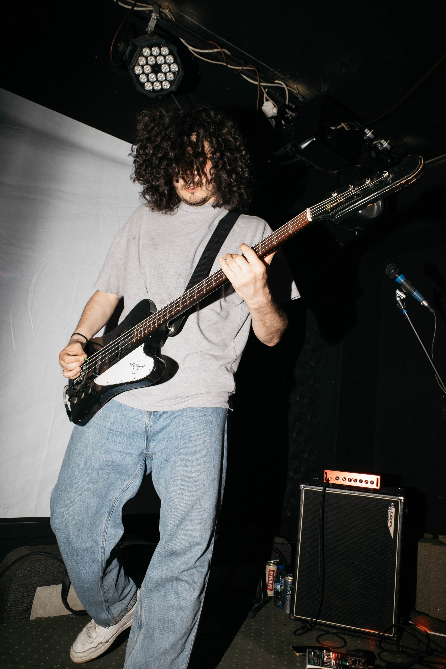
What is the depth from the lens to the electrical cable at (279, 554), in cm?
286.0
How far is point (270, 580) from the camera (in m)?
2.756
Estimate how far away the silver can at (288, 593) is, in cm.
258.7
